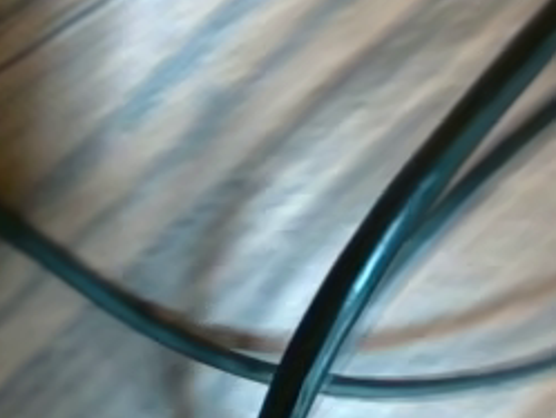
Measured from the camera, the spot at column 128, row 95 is 11.2 cm away.
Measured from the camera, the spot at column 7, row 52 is 10.5 cm away.
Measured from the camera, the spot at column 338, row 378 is 14.6 cm away.
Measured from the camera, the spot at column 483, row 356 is 15.8 cm away.
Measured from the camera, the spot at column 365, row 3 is 12.1 cm away.
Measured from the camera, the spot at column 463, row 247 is 14.5 cm away.
